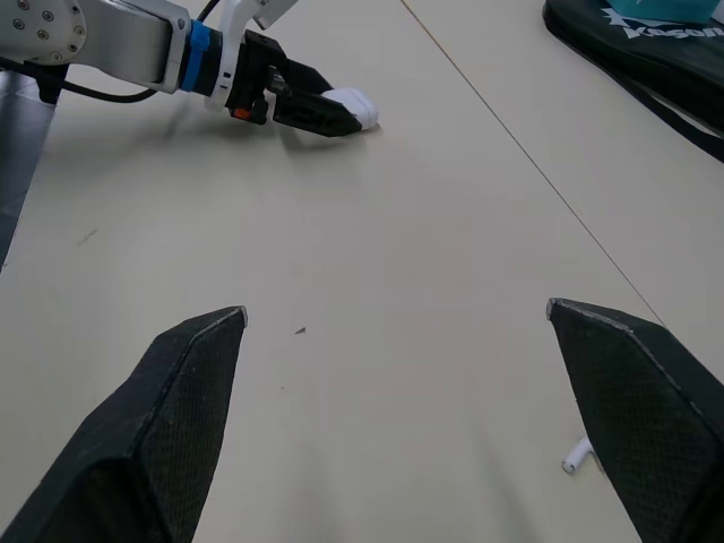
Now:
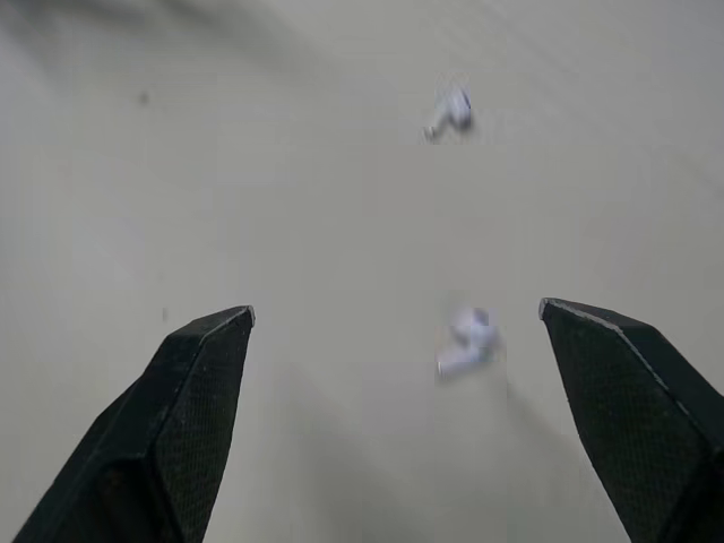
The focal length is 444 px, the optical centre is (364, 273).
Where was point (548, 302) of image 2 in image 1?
on the gripper
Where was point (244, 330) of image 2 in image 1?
on the gripper
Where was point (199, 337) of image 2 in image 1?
on the gripper
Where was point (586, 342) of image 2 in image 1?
on the gripper
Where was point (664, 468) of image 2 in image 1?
on the gripper
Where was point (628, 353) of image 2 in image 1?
on the gripper
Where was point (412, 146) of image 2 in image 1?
[537, 455]
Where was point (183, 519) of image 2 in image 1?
on the gripper
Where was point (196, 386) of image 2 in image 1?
on the gripper
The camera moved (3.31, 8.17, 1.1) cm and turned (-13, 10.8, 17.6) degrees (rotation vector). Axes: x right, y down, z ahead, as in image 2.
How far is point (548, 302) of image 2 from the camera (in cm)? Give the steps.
Same point in image 1: it moves with the camera, so can't triangulate
Depth ≈ 10.1 cm
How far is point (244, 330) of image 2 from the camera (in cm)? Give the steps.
Same point in image 1: it moves with the camera, so can't triangulate
Depth ≈ 9.8 cm
